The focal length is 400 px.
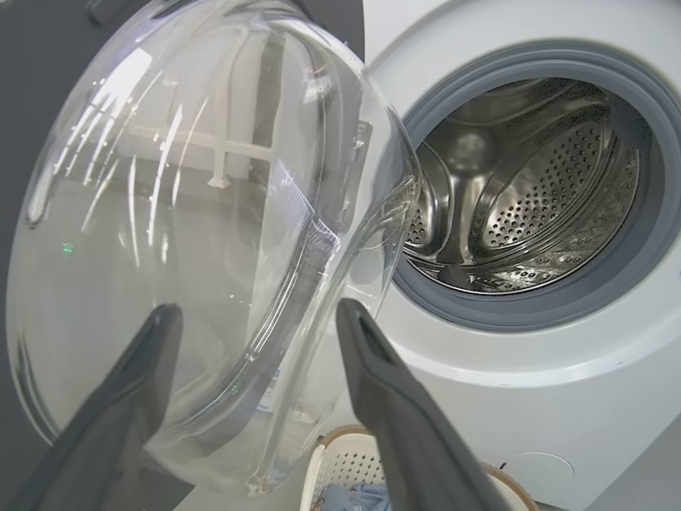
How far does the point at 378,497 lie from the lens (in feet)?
1.777

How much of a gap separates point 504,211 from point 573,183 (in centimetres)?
10.9

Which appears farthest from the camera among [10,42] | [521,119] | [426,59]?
[521,119]

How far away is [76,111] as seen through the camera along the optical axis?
0.344ft

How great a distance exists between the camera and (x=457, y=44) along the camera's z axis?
15.51 inches

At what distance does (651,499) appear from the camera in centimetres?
74.5

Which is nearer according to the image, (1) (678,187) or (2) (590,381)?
(1) (678,187)

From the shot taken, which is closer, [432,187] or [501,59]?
[501,59]

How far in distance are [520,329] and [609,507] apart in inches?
15.85

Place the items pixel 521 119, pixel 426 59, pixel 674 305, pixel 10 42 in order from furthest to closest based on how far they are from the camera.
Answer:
1. pixel 521 119
2. pixel 674 305
3. pixel 426 59
4. pixel 10 42

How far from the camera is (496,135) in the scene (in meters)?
0.707

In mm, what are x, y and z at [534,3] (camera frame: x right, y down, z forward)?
(169, -220, 374)

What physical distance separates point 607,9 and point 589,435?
0.501 metres

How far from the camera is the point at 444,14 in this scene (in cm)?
38.0

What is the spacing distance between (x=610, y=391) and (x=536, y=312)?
0.134 meters

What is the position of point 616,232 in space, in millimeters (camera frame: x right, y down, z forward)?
(297, -25, 492)

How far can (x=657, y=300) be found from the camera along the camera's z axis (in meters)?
0.504

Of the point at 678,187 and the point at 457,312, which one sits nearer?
the point at 678,187

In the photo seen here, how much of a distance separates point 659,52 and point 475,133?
33.6cm

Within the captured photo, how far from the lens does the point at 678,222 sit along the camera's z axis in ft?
1.506

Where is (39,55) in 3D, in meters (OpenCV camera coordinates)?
(-0.078, -0.053, 0.093)

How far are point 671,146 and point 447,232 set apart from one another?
39.7 cm

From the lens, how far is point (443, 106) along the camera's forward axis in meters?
0.416
